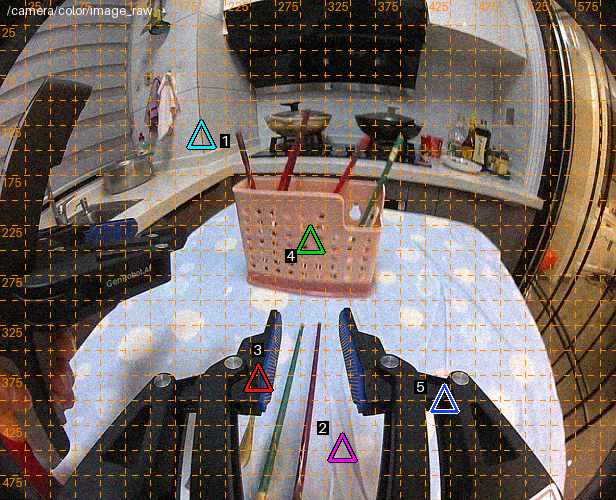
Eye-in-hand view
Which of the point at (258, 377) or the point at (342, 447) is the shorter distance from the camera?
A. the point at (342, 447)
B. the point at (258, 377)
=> B
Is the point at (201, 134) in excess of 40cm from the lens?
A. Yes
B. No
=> A
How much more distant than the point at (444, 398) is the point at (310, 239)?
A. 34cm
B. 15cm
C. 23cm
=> C
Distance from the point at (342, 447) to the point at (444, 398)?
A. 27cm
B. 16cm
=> B
